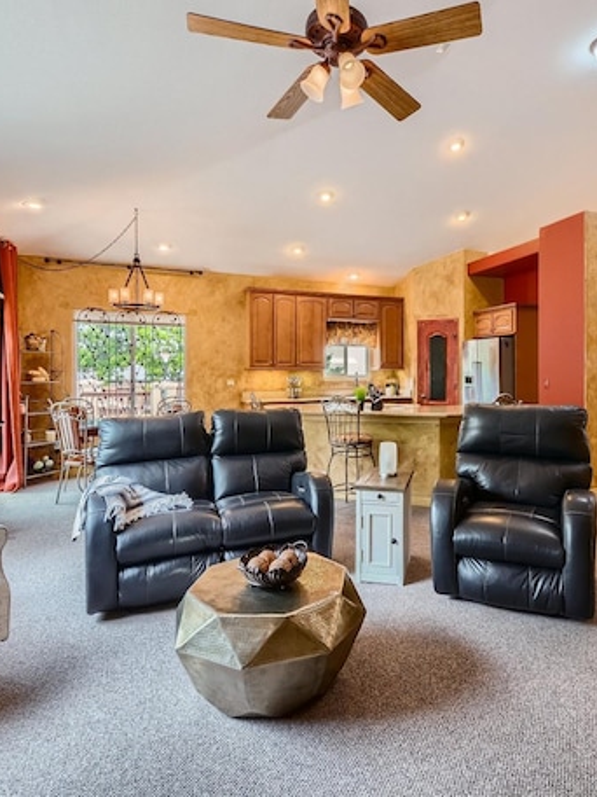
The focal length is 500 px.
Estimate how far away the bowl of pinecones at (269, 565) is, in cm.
205.1
